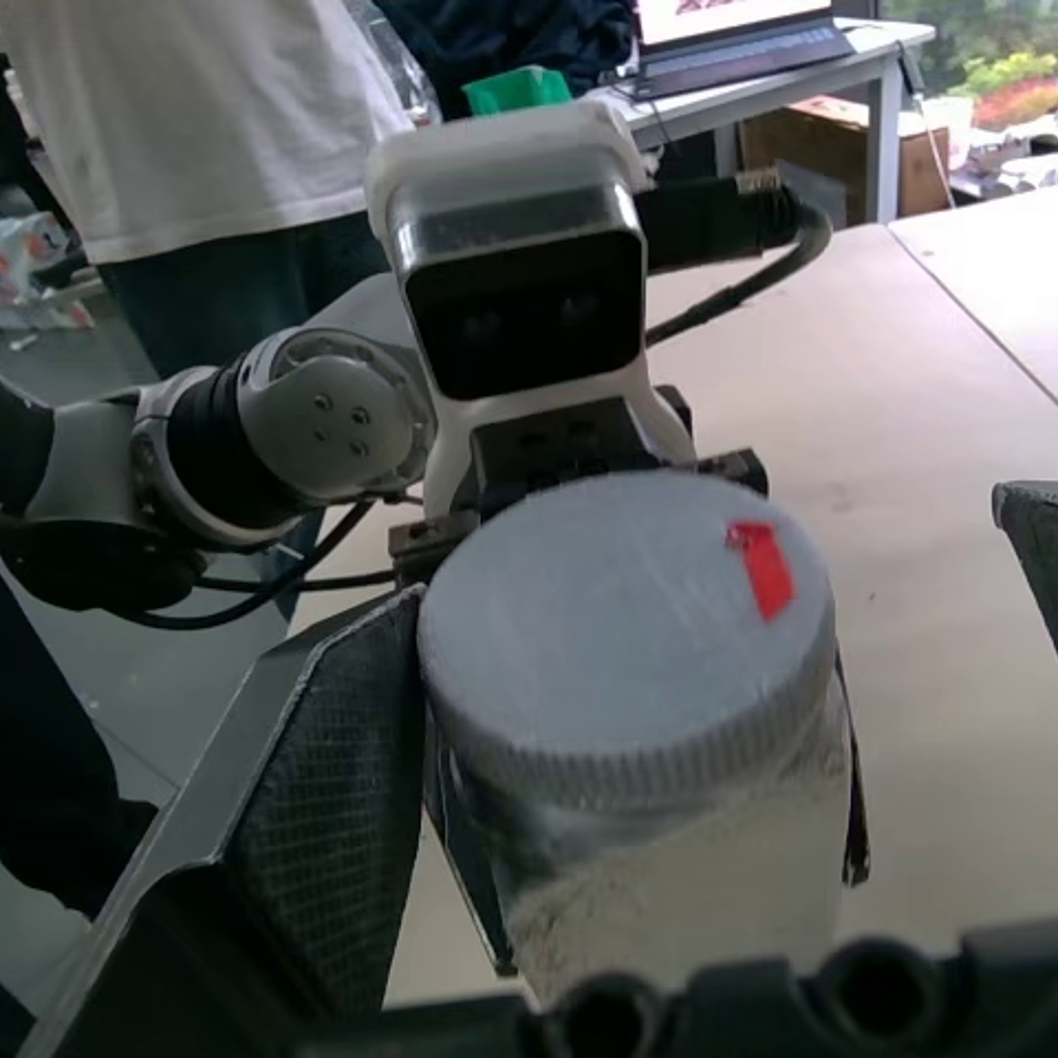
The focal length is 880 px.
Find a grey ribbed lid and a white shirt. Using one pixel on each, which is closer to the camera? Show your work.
Grey ribbed lid: pixel (629, 620), depth ~ 9.1 cm
White shirt: pixel (188, 133), depth ~ 91.8 cm
Depths: 9.1 < 91.8
Answer: grey ribbed lid
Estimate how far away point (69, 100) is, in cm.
89.6
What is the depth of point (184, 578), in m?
0.296
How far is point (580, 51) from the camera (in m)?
1.260
